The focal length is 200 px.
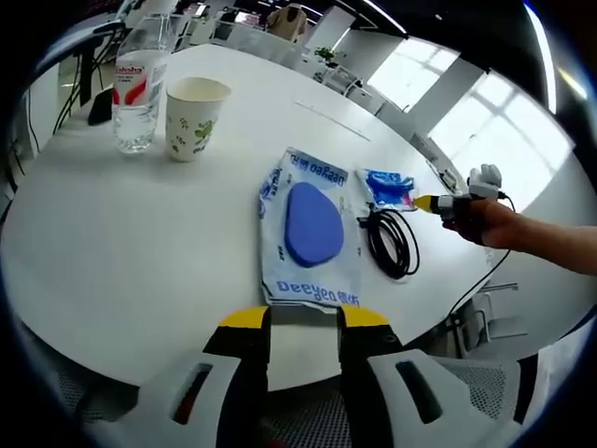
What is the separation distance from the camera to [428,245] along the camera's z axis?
38.1cm

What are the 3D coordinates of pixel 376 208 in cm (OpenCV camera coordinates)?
(12.0, -2.3, 31.4)

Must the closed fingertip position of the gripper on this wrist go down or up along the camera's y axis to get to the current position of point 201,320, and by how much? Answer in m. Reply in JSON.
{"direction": "down", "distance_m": 0.020}

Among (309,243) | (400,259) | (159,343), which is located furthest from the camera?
(400,259)

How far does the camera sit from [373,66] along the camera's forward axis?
10.810 ft

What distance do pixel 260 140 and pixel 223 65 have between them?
17.52 inches

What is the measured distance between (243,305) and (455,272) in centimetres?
54.0

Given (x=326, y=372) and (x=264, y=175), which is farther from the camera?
(x=264, y=175)

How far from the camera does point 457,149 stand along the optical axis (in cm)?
198.7

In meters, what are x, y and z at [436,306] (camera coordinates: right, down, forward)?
(0.235, 0.150, 0.272)

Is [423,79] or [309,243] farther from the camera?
[423,79]

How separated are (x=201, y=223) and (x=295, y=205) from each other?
0.333ft

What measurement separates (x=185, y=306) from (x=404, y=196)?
0.398 meters

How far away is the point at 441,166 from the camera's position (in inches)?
86.47

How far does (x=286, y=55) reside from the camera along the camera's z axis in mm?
2197

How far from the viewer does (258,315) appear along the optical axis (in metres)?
0.092

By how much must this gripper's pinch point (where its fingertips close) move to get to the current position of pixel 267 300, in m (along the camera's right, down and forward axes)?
(-0.024, 0.005, 0.009)

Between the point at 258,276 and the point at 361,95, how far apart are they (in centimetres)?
367.2

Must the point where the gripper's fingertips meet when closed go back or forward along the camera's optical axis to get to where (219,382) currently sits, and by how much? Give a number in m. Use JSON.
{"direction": "back", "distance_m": 0.079}

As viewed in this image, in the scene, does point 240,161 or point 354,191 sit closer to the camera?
point 240,161

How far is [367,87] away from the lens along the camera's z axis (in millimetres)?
3081

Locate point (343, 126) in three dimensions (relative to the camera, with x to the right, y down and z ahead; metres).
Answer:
(0.118, -0.291, 0.539)

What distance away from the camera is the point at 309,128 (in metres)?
0.392

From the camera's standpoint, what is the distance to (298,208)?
0.714 feet

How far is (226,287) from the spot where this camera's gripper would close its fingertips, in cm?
6.1

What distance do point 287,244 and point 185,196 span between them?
110 mm

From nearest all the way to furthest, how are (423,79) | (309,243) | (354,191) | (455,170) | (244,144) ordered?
(309,243), (244,144), (354,191), (455,170), (423,79)
